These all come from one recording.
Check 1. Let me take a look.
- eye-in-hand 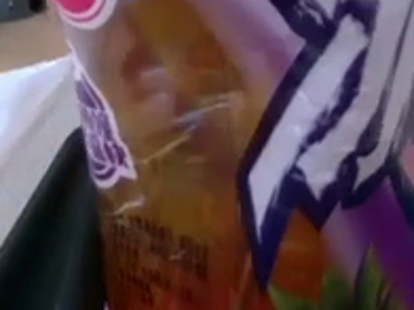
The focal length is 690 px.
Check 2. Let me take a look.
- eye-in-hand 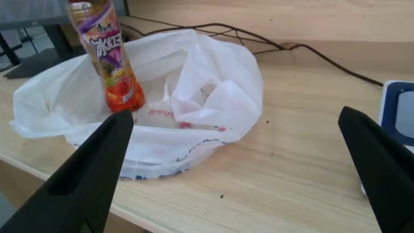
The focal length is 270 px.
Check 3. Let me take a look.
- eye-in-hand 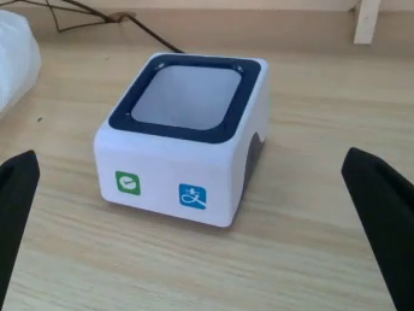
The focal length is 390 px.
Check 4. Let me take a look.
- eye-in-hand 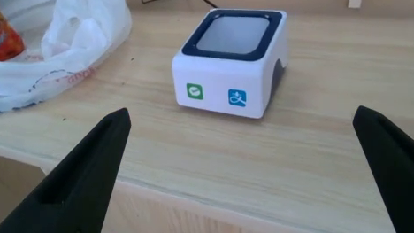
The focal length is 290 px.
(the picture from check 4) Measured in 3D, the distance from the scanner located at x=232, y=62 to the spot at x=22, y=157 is 250 mm.
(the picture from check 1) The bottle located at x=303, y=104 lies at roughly 65 mm from the camera.
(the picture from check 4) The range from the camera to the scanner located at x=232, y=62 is 272 mm.
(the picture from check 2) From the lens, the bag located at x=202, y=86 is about 387 mm away.
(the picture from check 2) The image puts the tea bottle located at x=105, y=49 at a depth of 395 mm.
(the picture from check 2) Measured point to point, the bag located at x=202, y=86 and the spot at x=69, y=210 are 325 mm apart.
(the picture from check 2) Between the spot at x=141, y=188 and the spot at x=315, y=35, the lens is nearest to the spot at x=141, y=188.
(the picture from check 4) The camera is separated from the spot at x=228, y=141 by 280 mm.
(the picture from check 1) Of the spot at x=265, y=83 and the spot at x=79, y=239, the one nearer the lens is the spot at x=265, y=83.
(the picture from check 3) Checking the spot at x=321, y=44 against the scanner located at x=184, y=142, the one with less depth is the scanner located at x=184, y=142.
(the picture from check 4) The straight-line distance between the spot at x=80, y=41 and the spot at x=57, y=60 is 45 mm.
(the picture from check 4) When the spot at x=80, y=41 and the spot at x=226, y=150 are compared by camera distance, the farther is the spot at x=80, y=41.
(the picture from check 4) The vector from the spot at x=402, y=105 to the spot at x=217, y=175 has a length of 200 mm.
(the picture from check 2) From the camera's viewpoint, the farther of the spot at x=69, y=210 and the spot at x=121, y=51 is the spot at x=121, y=51.
